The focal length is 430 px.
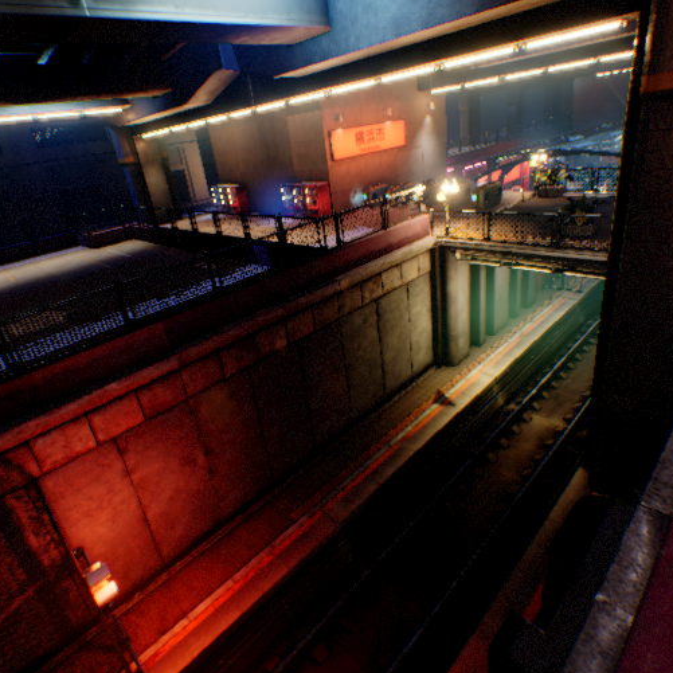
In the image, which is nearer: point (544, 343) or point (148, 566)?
point (148, 566)

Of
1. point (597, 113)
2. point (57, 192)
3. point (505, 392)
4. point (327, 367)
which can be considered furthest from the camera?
point (597, 113)

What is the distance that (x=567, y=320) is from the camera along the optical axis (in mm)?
24949

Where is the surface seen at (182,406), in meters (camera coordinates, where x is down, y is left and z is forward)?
(1.88, 4.25, 11.72)

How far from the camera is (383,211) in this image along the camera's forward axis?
16106 mm

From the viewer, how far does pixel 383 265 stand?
53.0 ft

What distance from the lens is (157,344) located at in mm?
10951

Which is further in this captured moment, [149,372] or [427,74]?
[427,74]

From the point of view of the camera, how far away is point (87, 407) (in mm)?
9741

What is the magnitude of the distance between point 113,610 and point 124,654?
2.19m

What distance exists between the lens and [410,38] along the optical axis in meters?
11.5

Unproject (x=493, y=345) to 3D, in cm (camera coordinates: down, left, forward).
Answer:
(40, -784, 2202)

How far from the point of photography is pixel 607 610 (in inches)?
181

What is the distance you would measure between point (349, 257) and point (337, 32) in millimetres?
6951

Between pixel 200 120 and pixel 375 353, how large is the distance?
1565 cm

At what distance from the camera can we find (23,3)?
7.62 m

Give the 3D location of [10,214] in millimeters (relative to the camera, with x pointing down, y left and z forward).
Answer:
(-10410, 27681, 34615)

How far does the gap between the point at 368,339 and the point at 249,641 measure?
33.2 feet

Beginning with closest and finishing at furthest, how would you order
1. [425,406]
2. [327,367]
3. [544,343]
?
[327,367]
[425,406]
[544,343]

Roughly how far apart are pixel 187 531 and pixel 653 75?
52.5 ft

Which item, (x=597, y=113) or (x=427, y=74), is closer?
(x=427, y=74)

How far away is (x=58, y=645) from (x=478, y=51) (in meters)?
18.9

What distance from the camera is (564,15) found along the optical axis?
992 centimetres
